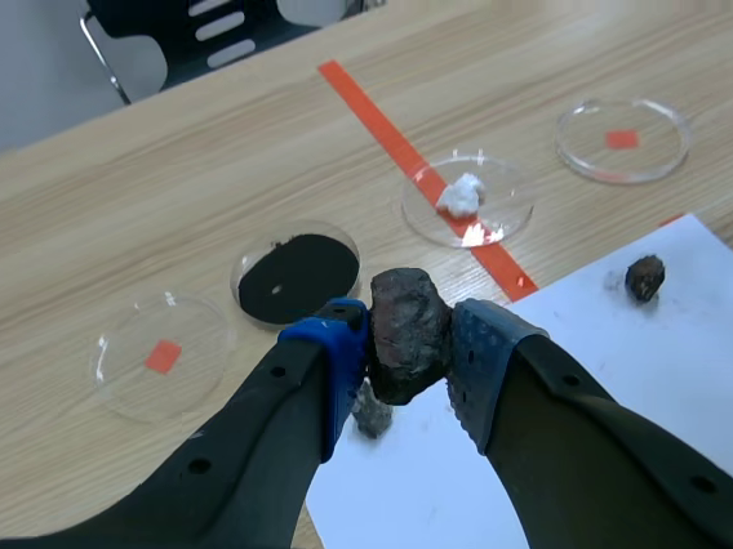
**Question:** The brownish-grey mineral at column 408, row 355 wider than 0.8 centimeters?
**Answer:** Yep

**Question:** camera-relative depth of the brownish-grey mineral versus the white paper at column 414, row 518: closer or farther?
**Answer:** closer

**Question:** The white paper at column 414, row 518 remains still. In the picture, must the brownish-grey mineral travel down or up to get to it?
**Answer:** down

